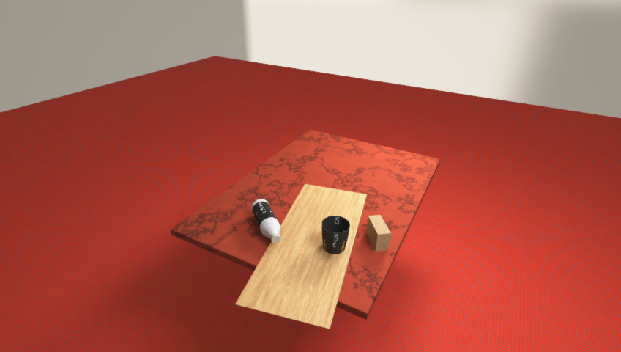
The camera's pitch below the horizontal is 30°.
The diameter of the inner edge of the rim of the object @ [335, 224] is 3.3 inches.
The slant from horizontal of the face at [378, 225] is 1°.
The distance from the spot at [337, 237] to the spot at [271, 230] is 8.6 inches.
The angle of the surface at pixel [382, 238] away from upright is 0°.
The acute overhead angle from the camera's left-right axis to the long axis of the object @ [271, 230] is 68°.
